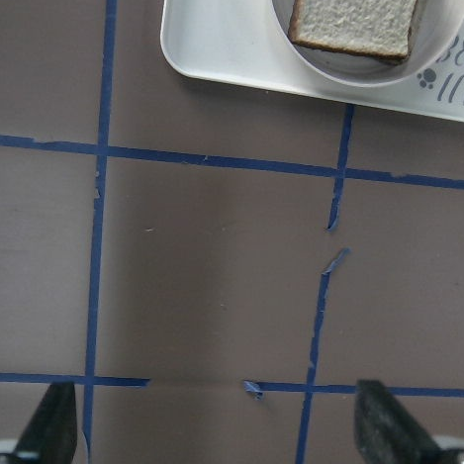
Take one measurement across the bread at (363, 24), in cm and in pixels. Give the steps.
Actual size ≈ 10.6 cm
Edges: (290, 24), (411, 24)
Size in pixels = 411 − 290 = 121 px
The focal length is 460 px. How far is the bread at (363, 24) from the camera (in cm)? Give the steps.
Depth = focal length × actual size ÷ size in pixels = 460 × 10.6 ÷ 121 = 40.3 cm
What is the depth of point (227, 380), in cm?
49.7
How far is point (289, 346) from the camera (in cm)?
49.0
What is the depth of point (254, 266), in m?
0.476
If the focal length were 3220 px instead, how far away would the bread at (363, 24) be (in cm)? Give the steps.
Depth = focal length × actual size ÷ size in pixels = 3220 × 10.6 ÷ 121 = 282.1 cm
